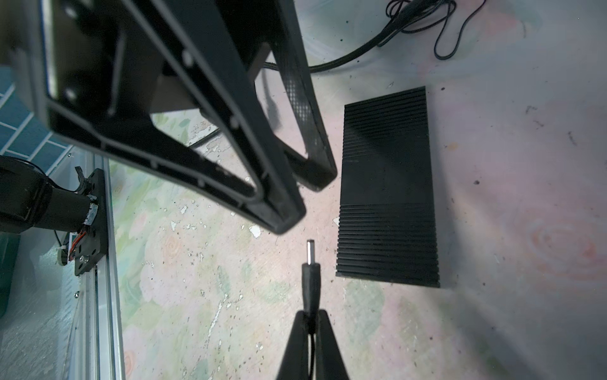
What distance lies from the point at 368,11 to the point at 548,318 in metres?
0.309

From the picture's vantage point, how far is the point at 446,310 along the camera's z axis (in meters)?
0.144

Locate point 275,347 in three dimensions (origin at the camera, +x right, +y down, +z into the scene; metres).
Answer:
(-0.029, 0.120, 0.185)

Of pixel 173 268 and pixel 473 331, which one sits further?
pixel 173 268

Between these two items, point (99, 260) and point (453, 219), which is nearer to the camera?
point (453, 219)

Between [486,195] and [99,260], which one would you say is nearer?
[486,195]

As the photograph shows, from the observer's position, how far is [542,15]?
0.564 ft

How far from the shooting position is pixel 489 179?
0.155m

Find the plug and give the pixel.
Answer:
(310,263)

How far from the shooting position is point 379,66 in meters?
0.224

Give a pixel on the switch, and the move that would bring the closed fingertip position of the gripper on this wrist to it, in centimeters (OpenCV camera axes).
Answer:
(387,197), offset (5.8, -5.1, 6.1)

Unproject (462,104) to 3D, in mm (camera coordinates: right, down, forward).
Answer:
(128, -74, 178)

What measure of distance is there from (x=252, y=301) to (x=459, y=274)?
175 millimetres

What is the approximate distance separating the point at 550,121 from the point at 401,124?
0.099 m

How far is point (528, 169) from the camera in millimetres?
147

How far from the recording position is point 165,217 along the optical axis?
304 mm

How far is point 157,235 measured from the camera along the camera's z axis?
301mm

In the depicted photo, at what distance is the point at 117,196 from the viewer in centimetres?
38.4

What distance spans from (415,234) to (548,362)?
0.093 metres
